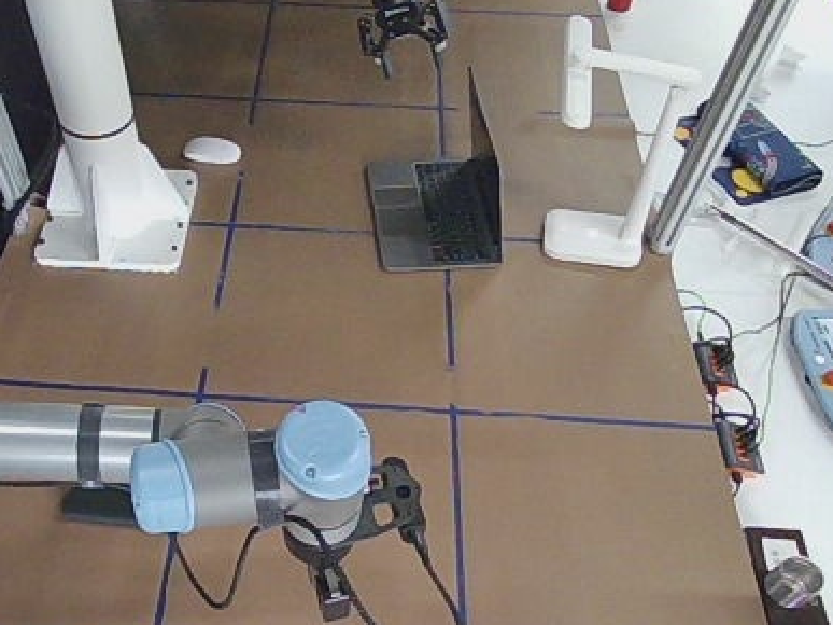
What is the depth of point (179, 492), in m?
0.625
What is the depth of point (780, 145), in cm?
173.5
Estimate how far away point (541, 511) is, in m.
1.143
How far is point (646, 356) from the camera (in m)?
1.302
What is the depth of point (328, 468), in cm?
60.6
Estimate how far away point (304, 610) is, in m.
1.054
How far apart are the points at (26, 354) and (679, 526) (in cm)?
103.5
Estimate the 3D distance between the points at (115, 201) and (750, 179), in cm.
134.2
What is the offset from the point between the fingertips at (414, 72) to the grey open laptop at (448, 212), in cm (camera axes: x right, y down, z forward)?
8.7, 19.1, 16.3
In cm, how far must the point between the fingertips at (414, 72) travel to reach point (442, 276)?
34.3
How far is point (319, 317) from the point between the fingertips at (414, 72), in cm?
44.0
